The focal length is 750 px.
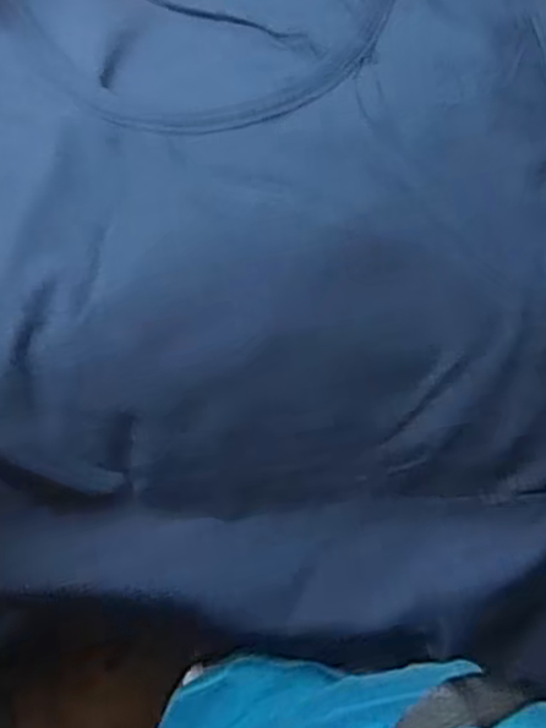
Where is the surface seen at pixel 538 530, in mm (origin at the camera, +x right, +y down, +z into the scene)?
(171, 101, 508)

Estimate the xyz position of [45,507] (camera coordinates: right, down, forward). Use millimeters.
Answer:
(-139, 83, 495)

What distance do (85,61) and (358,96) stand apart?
6.14 inches

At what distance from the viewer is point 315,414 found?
18.12 inches

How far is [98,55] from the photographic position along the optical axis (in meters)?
0.402

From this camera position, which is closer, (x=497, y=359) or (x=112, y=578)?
(x=497, y=359)

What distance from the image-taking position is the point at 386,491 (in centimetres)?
50.7

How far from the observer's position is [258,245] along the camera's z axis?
0.403 metres

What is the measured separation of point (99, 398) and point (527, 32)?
1.047 ft

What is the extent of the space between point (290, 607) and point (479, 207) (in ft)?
1.039

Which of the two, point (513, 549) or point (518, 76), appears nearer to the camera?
point (518, 76)

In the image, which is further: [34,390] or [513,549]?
[513,549]

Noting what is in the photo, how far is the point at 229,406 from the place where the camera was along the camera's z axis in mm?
458

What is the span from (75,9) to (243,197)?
0.490 feet

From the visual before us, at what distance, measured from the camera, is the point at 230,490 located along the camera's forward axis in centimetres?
51.1

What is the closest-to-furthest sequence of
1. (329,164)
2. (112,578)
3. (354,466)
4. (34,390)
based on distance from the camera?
(329,164), (34,390), (354,466), (112,578)

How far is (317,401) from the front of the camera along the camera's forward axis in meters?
0.453

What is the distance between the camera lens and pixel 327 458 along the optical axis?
1.609 ft

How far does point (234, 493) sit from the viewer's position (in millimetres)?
514

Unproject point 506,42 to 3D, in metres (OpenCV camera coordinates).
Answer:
(0.132, -0.181, 0.392)

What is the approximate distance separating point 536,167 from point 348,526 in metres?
0.268

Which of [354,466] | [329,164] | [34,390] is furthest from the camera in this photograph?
[354,466]

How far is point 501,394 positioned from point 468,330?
1.94 inches
